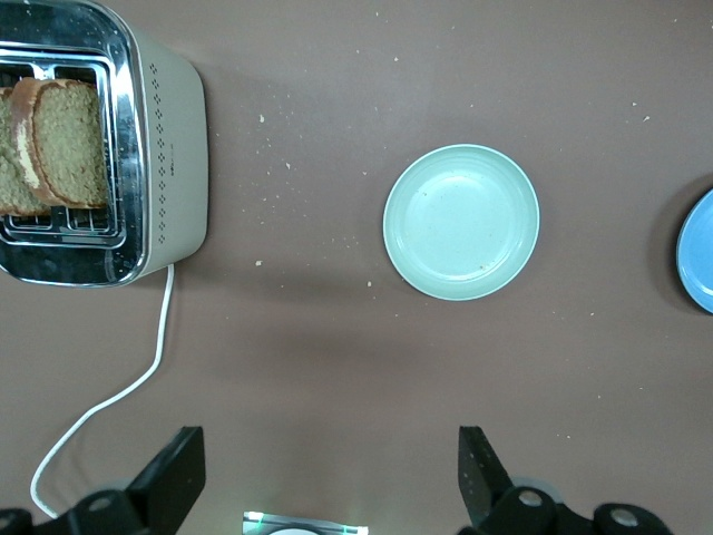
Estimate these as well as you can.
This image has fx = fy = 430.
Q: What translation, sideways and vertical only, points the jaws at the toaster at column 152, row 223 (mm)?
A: left by 186 and up by 87
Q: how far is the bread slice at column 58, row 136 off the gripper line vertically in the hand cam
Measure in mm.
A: up by 156
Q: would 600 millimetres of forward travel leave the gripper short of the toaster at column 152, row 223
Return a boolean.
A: false
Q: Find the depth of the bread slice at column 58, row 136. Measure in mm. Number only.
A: 349
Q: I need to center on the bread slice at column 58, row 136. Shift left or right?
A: left
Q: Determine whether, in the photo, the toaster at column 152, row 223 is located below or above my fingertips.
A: above
